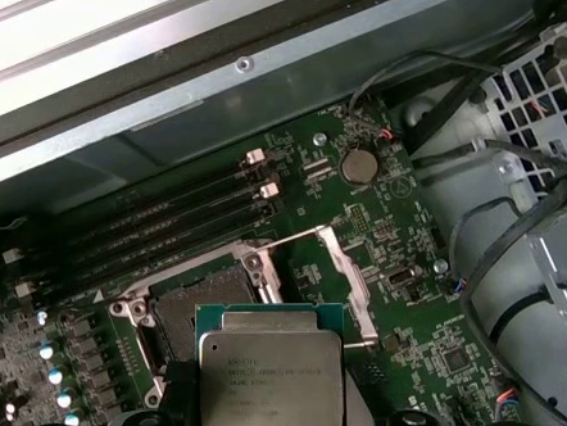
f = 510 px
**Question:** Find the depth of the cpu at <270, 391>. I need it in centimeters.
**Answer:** I'd say 15.3 cm.

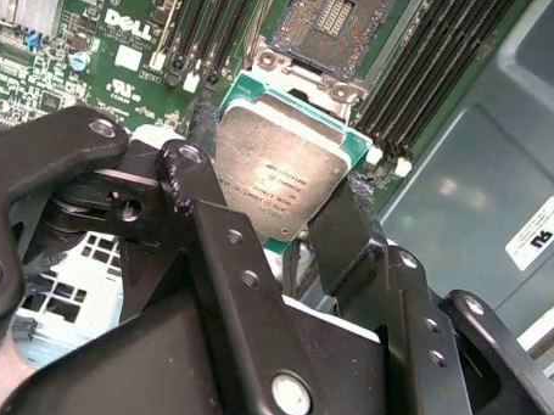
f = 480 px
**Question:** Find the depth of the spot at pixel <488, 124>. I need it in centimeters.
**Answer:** I'd say 25.9 cm.

